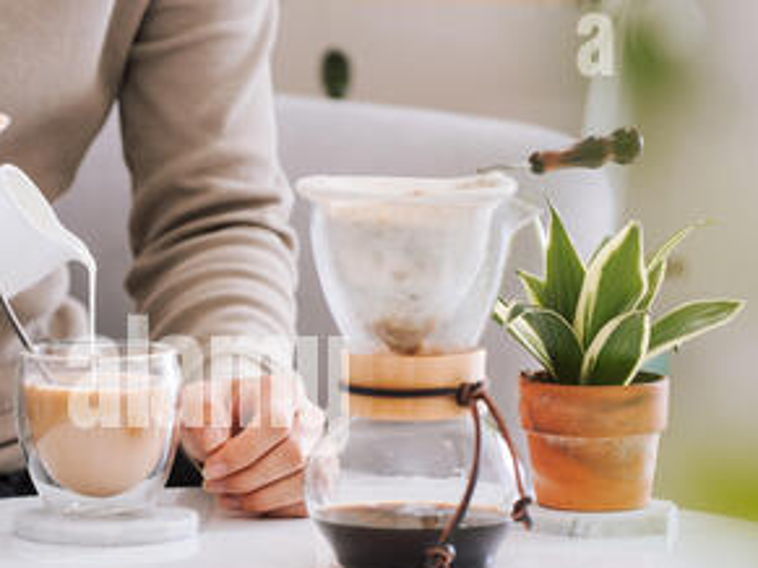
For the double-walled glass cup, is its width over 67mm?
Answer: yep
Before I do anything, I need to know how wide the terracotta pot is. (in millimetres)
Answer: 69mm
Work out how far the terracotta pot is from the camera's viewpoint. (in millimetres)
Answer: 1231mm
